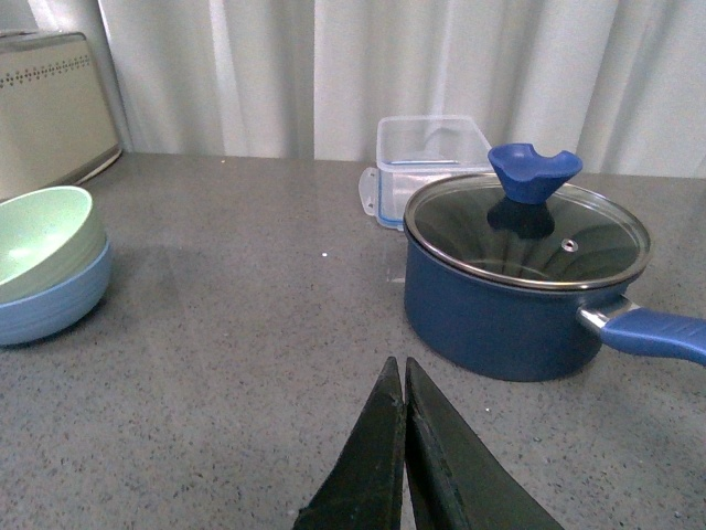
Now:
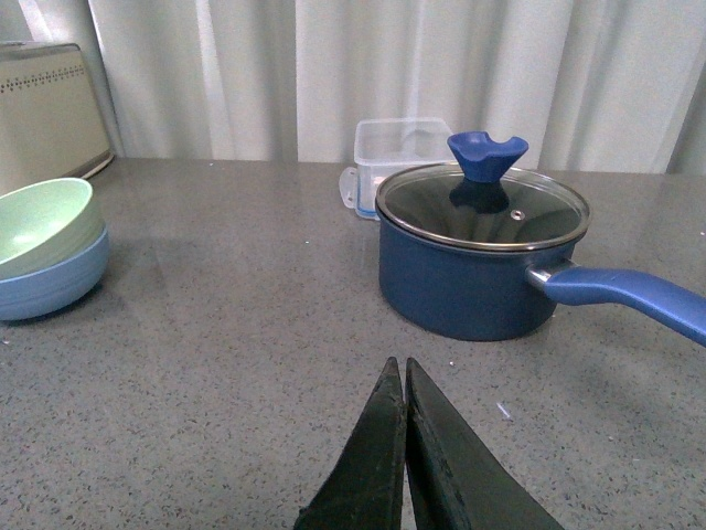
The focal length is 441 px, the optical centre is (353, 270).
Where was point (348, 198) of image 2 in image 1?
[368, 204]
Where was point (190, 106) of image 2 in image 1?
[201, 100]
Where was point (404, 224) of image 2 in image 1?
[437, 252]
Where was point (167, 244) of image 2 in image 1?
[175, 254]
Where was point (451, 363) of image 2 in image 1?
[487, 409]
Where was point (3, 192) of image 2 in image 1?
[2, 198]
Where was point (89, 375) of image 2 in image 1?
[87, 413]
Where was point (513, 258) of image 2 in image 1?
[564, 298]
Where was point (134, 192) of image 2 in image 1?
[142, 193]
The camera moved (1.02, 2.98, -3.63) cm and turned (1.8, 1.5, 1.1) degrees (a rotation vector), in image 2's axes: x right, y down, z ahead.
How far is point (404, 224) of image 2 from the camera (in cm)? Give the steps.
Match in image 1: (437, 252)
Lens distortion: small
Corrected for the turn = (437, 252) rotated by (-1.8, -1.5, -1.1) degrees = (425, 264)
Parallax in y = 264 - 224 = 40 px
Pixels from centre = 264 - 270 = -6 px
Depth = (focal length * move down - pixels from centre * move ahead) / parallax = (441 * 2.98 - (-6) * (-3.63)) / 40 = (1314.18 - 21.78) / 40 = 1292.4 / 40 = 32.3 cm
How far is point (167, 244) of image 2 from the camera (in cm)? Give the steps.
Match in image 1: (175, 254)
Lens distortion: small
Corrected for the turn = (175, 254) rotated by (-1.8, -1.5, -1.1) degrees = (161, 271)
Parallax in y = 271 - 244 = 27 px
Pixels from centre = 271 - 270 = 1 px
Depth = (focal length * move down - pixels from centre * move ahead) / parallax = (441 * 2.98 - 1 * (-3.63)) / 27 = (1314.18 - (-3.63)) / 27 = 1317.81 / 27 = 48.8 cm
